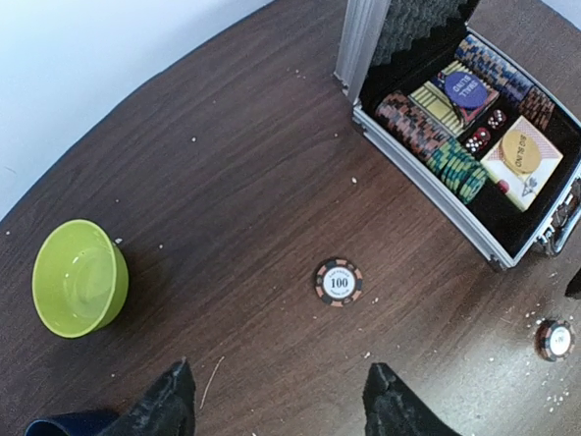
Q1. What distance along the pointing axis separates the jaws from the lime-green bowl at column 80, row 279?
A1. Something like 18.4 centimeters.

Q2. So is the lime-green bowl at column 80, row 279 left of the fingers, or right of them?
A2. Left, no doubt.

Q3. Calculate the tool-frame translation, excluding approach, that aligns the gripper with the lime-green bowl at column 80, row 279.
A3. Shift 21.1 centimeters to the left and 10.7 centimeters down.

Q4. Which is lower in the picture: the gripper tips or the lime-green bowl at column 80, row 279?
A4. The gripper tips are lower in the picture.

